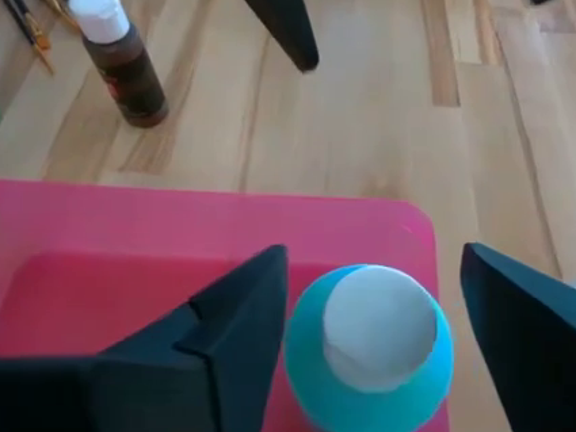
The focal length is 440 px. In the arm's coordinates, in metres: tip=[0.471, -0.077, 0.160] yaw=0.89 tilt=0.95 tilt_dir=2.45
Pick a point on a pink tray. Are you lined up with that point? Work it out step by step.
Pink tray: at (170, 244)
Spot straight below the gripper: (385, 266)
Gap right in the image ≈ -0.114 m
Gap up in the image ≈ 0.077 m
Image right, in the arm's axes = (cos(yaw), sin(yaw)) = (cos(0.89), sin(0.89)) = (0.629, 0.777)
Image up, in the arm's axes = (-sin(yaw), cos(yaw)) = (-0.777, 0.629)
Move = gap right * image right + gap up * image up = -0.114 * (0.629, 0.777) + 0.077 * (-0.777, 0.629) = (-0.132, -0.040) m
Goal = tip + move = (0.471, -0.077) + (-0.132, -0.040) = (0.339, -0.117) m
Length of the move = sqrt((-0.132)^2 + (-0.040)^2) = 0.138 m
Lined up (within 0.02 m)? 0.138 >= 0.02, so no
